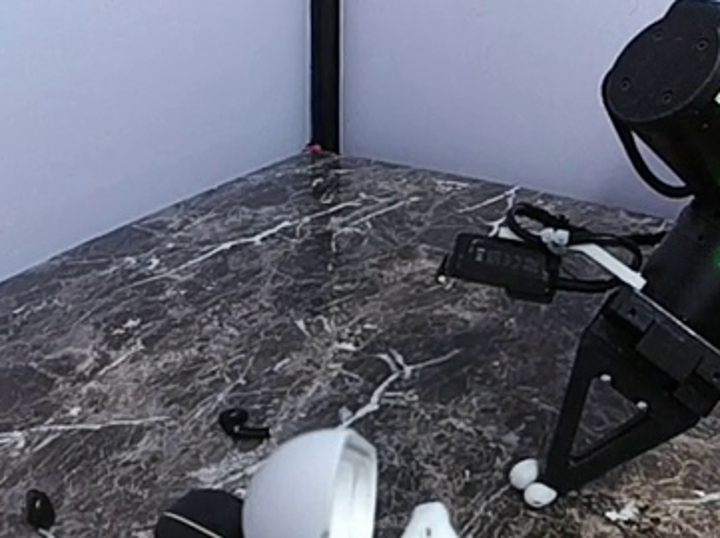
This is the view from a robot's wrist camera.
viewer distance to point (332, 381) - 42 centimetres
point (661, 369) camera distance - 26 centimetres
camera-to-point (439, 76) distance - 86 centimetres
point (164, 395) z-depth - 41 centimetres
